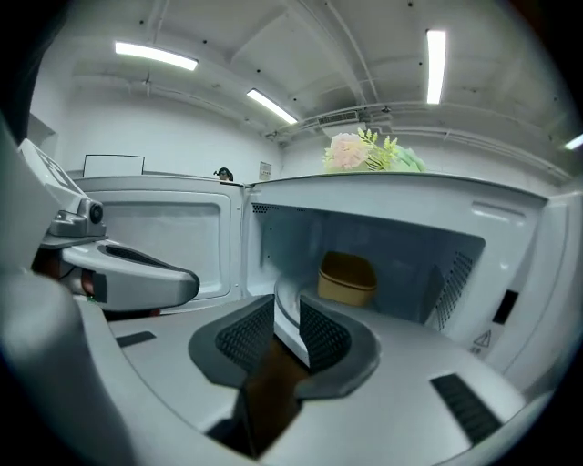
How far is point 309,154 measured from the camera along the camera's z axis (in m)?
3.690

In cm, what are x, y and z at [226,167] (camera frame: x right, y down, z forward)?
(-156.7, -154.7, 305.2)

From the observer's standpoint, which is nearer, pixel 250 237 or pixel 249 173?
pixel 250 237

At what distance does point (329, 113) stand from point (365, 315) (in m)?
3.446

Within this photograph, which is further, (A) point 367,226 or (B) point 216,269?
(A) point 367,226

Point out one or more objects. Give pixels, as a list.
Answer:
- yellow container [346, 278]

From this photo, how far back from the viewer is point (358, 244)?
36.1cm

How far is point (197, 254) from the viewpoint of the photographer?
21.8 cm

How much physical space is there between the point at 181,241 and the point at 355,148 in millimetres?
290

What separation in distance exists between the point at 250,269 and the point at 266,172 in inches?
161.57

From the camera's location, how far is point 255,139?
341.2 cm

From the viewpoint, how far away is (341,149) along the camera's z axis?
15.2 cm

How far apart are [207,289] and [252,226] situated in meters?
0.154

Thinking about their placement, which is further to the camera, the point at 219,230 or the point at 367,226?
the point at 367,226

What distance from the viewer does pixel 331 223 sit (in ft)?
1.354

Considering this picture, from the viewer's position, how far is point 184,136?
219.1cm

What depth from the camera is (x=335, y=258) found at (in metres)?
0.340

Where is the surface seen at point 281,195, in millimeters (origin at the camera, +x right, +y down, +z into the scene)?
(-12, -45, 175)
